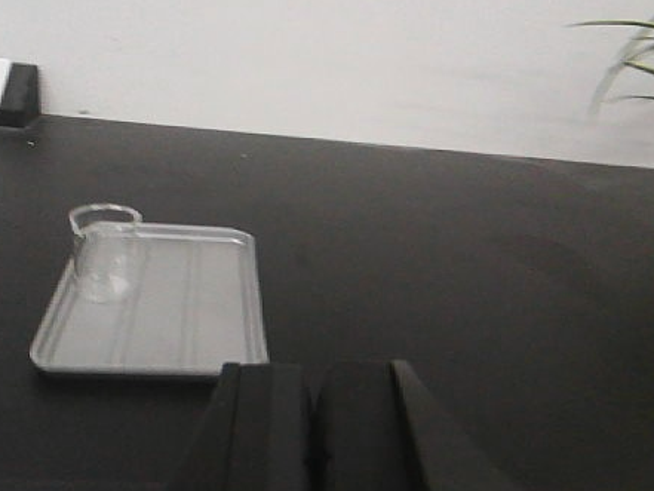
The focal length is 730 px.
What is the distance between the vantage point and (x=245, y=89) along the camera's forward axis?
104.7 cm

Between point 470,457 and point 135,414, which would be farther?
point 135,414

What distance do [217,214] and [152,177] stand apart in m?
0.127

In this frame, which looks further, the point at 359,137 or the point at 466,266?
the point at 359,137

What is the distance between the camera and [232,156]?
3.081 feet

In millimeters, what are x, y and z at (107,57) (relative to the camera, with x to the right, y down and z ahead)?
(-304, -261, 1007)

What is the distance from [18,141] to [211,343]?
0.517 meters

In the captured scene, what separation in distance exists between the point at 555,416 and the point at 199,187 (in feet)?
1.529

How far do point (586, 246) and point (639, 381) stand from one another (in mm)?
276

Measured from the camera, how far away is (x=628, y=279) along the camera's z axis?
72.4 centimetres

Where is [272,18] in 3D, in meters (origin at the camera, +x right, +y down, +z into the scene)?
(-0.076, -0.317, 1.016)

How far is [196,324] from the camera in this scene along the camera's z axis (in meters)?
0.522

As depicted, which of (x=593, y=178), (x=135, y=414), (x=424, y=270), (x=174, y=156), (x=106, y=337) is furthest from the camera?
(x=593, y=178)

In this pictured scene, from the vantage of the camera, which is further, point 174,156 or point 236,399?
point 174,156

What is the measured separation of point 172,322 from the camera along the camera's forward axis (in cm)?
52.0

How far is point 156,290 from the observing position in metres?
0.561

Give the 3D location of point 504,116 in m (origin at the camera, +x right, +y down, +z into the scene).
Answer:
(0.268, -0.195, 1.110)

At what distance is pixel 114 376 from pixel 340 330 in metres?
0.169

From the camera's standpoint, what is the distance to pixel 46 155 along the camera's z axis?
844 millimetres

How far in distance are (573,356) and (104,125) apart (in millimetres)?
704

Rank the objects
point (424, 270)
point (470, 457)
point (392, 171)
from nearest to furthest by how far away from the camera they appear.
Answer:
point (470, 457), point (424, 270), point (392, 171)

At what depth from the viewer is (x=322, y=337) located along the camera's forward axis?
0.533 meters

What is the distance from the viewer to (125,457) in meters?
0.391
